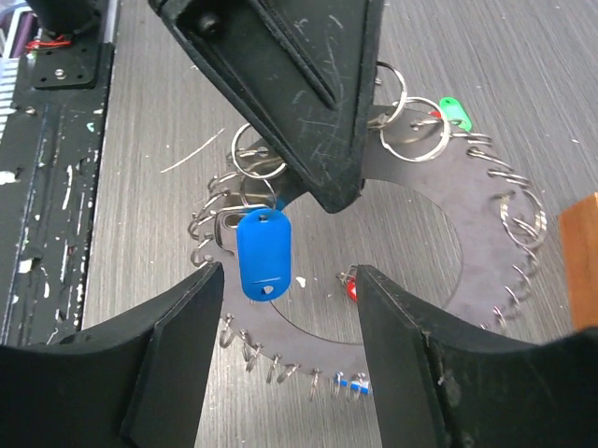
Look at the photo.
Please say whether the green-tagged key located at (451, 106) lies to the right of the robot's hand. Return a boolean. true
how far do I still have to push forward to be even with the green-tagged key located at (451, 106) It's 26.9cm.
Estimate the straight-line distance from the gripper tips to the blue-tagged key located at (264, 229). Roughly 2.4cm.
